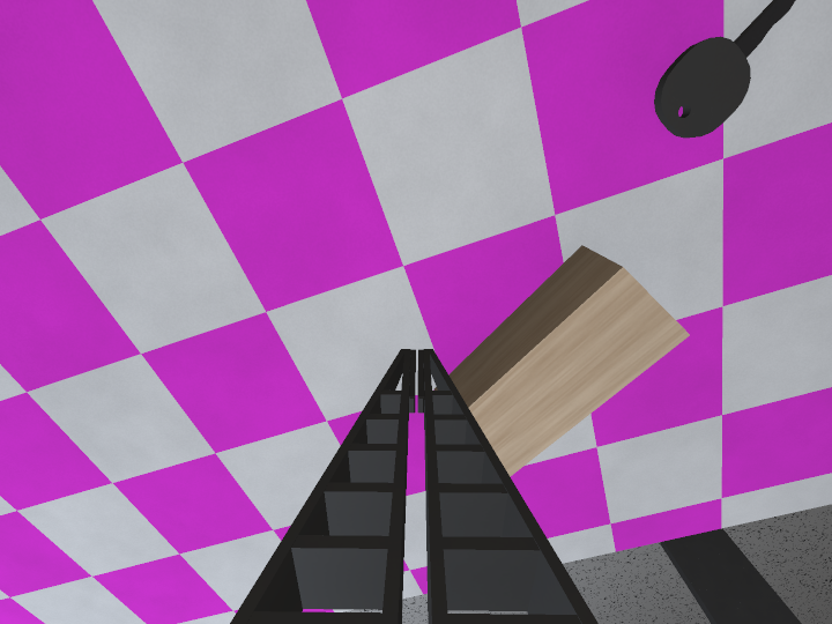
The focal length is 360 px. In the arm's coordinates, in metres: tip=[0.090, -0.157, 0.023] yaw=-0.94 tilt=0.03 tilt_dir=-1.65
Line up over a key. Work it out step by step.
Key: at (712, 78)
Going straight down, the gripper lands at: (415, 326)
Error right in the picture ≈ 0.094 m
Error up in the picture ≈ 0.090 m
Picture right, in the arm's axes = (cos(yaw), sin(yaw)) = (cos(-0.94), sin(-0.94)) = (0.590, -0.808)
Picture up, in the arm's axes = (-sin(yaw), cos(yaw)) = (0.808, 0.590)
Move = error right * picture right + error up * picture up = 0.094 * (0.590, -0.808) + 0.090 * (0.808, 0.590) = (0.128, -0.023) m
Target = tip + move = (0.090, -0.157) + (0.128, -0.023) = (0.218, -0.180) m
Length of the move = sqrt(0.128^2 + (-0.023)^2) = 0.130 m
Lined up to begin with (within 0.02 m)? 0.130 >= 0.02, so no
